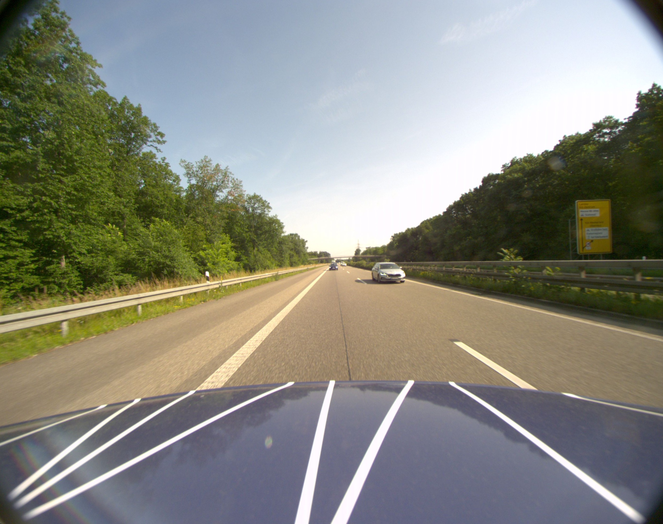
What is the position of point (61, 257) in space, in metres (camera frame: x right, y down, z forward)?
(-25.99, -0.64, 22.28)

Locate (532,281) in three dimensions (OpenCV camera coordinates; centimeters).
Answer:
(753, 63, 879)

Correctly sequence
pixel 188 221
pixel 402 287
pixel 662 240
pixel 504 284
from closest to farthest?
pixel 504 284
pixel 402 287
pixel 662 240
pixel 188 221

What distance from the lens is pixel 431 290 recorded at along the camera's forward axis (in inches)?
490

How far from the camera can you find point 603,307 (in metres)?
6.09

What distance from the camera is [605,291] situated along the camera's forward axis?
6386mm

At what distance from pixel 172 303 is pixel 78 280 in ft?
74.8

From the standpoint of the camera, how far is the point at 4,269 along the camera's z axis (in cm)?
1750

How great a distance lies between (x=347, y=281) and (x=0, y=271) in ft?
86.5

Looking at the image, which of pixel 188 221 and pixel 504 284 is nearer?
pixel 504 284

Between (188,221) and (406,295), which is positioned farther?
(188,221)

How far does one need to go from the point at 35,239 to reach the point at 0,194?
4.78 m

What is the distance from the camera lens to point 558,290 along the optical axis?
766cm

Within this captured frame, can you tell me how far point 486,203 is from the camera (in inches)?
2367

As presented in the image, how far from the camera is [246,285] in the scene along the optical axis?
16.0 meters

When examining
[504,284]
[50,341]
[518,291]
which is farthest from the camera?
[504,284]

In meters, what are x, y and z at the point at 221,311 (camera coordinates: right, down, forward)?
(-4.09, 1.72, 8.58)

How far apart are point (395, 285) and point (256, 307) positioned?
30.9 ft

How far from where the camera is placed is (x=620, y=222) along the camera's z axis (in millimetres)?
31150

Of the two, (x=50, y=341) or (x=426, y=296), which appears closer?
(x=50, y=341)

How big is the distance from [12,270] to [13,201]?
209 inches

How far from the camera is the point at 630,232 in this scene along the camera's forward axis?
2652 cm

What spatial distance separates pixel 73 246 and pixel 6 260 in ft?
16.0
